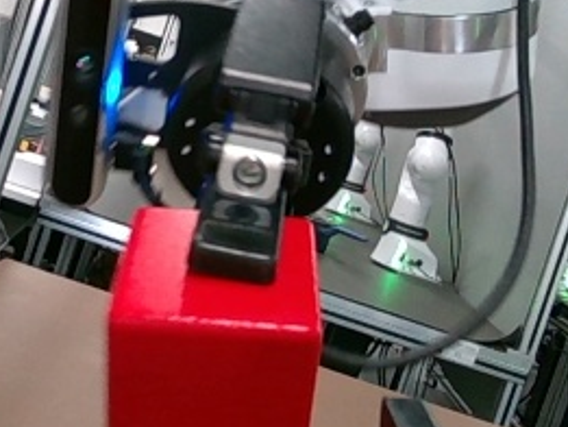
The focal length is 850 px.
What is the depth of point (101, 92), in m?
0.359
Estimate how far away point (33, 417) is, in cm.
85.4
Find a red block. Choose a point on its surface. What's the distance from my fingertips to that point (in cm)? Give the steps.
Where the fingertips would meet: at (134, 413), depth ≈ 16.4 cm
Red block: at (212, 356), depth ≈ 27.1 cm
Ahead = object depth - fingertip depth = 27.1 - 16.4 = 10.7 cm
Right of the fingertips ≈ 1.8 cm
Down from the fingertips ≈ 2.2 cm
Total distance = √(ahead² + right² + down²) = √(10.7² + 1.8² + 2.2²) = 11.1 cm
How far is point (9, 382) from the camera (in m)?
0.912
